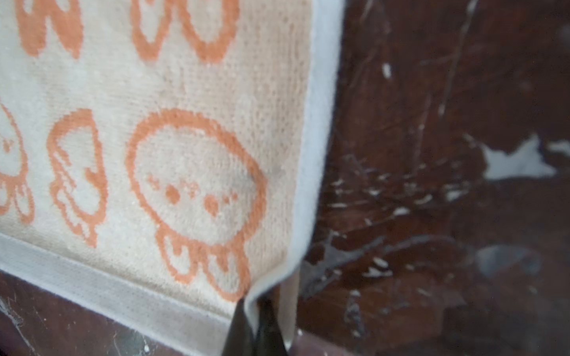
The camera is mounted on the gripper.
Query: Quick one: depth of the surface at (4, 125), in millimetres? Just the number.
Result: 110
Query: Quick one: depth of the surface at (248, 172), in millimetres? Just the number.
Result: 81
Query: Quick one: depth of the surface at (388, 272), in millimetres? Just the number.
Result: 83
